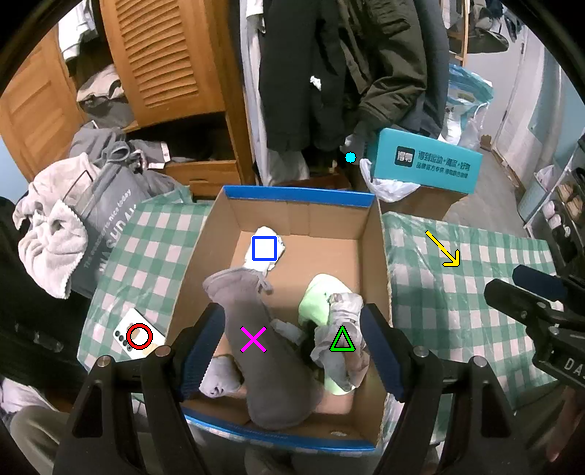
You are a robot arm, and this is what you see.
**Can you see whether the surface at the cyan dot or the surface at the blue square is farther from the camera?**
The surface at the cyan dot.

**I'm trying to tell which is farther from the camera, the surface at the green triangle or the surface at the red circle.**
The surface at the red circle.

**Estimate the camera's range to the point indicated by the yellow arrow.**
34.7cm.

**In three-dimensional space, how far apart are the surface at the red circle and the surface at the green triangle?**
33.4cm.

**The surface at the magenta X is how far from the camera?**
22.5cm.

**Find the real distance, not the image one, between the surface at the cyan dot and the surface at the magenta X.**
60.8cm.

